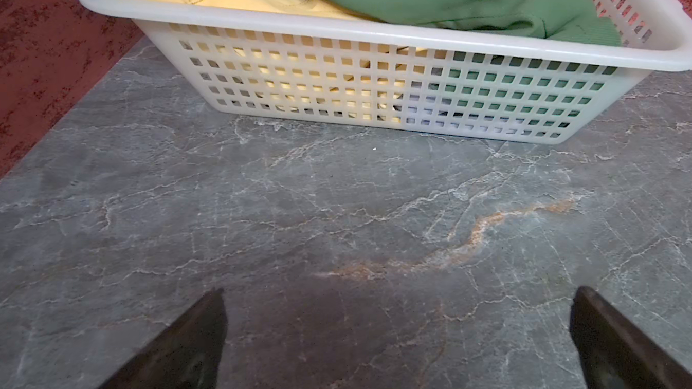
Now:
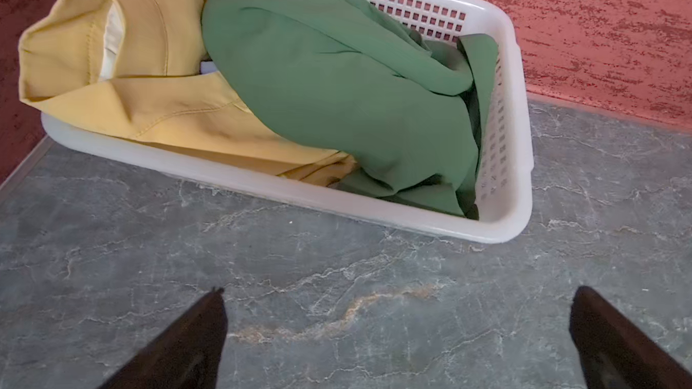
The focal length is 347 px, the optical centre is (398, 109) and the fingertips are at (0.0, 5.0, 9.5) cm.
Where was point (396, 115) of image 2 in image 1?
out of view
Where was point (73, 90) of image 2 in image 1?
out of view
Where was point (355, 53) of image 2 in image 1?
out of view
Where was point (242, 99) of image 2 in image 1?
out of view
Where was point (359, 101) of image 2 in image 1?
out of view
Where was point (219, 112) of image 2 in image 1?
[283, 7]
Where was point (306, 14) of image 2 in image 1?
out of view
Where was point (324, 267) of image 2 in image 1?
[428, 190]
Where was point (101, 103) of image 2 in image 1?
out of view
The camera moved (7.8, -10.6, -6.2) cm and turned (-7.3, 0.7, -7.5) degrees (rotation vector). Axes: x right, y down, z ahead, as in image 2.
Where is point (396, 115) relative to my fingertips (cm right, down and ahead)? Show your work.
Same point in image 1: out of view, so can't triangulate
Estimated depth ≈ 26.5 cm
Right of the camera = (x − centre x) × depth ÷ focal length = (396 − 398) × 26.5 ÷ 347 = -0.2 cm
Down from the camera = (y − centre y) × depth ÷ focal length = (115 − 109) × 26.5 ÷ 347 = 0.5 cm
From the fingertips = (right, down, depth) − fingertips = (-0.2, 0.5, 26.5) − (0.0, 5.0, 9.5) = (-0.2, -4.5, 17.0) cm
Would the fingertips close on that exact spot? no
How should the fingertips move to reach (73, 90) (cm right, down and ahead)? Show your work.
Same point in image 1: out of view, so can't triangulate
Estimated depth ≈ 21.8 cm
Right of the camera = (x − centre x) × depth ÷ focal length = (73 − 398) × 21.8 ÷ 347 = -20.4 cm
Down from the camera = (y − centre y) × depth ÷ focal length = (90 − 109) × 21.8 ÷ 347 = -1.2 cm
From the fingertips = (right, down, depth) − fingertips = (-20.4, -1.2, 21.8) − (0.0, 5.0, 9.5) = (-20.4, -6.2, 12.3) cm
Would the fingertips close on that exact spot? no
